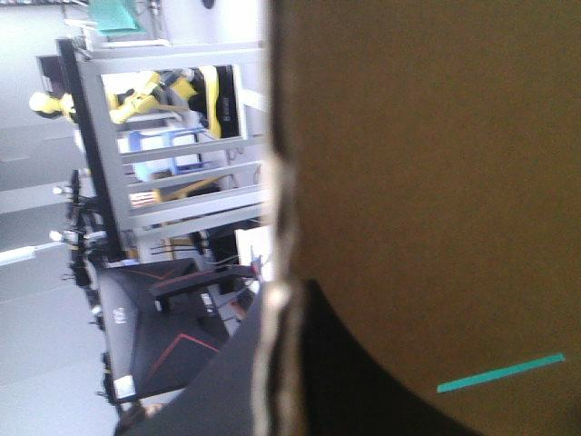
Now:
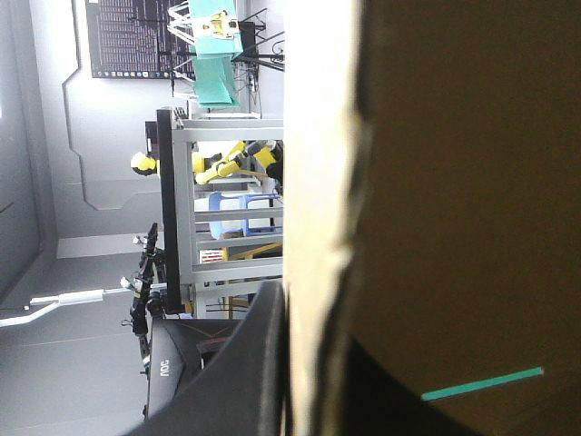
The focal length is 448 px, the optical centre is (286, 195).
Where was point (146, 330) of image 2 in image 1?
[89, 281]
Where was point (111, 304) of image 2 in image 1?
[44, 260]
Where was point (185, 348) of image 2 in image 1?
[137, 293]
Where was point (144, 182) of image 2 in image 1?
[51, 126]
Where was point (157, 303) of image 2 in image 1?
[97, 253]
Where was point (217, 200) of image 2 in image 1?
[137, 139]
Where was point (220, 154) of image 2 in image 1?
[132, 89]
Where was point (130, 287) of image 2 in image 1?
[63, 240]
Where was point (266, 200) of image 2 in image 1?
[191, 135]
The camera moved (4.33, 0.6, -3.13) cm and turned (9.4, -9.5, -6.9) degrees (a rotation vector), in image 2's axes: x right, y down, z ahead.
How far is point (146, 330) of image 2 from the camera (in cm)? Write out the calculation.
Same point in image 1: (89, 281)
Lens distortion: small
Corrected for the turn = (89, 281) rotated by (-9.4, 9.5, 6.9) degrees = (153, 333)
Shift in x = 153 - 146 = 7 px, too small to triangulate
Estimated depth ≈ 172.2 cm
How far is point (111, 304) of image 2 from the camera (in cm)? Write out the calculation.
Same point in image 1: (44, 260)
Lens distortion: small
Corrected for the turn = (44, 260) rotated by (-9.4, 9.5, 6.9) degrees = (117, 305)
Shift in x = 117 - 111 = 6 px, too small to triangulate
Estimated depth ≈ 357.1 cm
